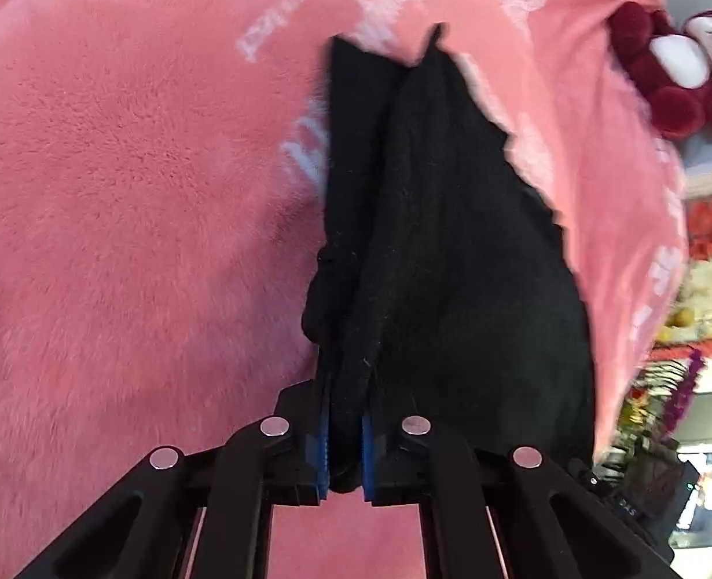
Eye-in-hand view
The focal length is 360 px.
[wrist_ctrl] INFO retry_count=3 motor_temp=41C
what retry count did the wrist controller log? The logged retry count is 3.
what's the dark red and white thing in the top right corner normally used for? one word Cuddling
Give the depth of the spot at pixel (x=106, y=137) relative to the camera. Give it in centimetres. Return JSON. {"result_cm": 10.4}
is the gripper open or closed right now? It's mostly closed, with the jaws pinched on a fold of black cloth.
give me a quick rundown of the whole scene A two-jaw black gripper is holding a piece of black fabric over a fuzzy pink blanket with pale lettering on it. A dark red and white plush toy sits at the top right. The right edge shows a blurry, cluttered background with colorful items.
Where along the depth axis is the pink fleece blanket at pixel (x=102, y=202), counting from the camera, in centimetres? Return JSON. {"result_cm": 10.4}
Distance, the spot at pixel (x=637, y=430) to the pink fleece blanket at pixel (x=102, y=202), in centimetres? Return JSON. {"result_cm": 249.8}
